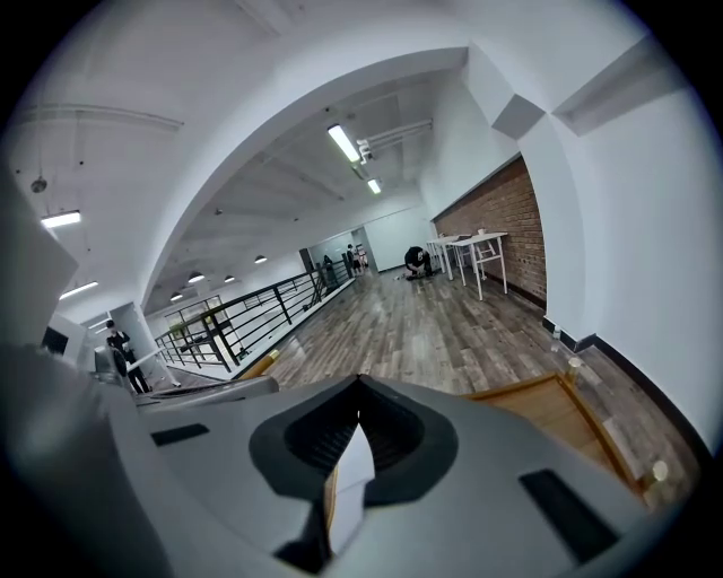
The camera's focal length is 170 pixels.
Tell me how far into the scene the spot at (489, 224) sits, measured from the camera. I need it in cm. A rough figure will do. Estimated at 191 cm.
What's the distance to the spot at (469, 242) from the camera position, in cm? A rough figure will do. About 181 cm.
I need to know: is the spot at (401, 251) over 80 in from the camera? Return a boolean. true
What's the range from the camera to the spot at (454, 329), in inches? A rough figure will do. That's 62 in.
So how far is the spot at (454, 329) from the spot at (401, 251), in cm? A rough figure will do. Straight line: 394 cm.
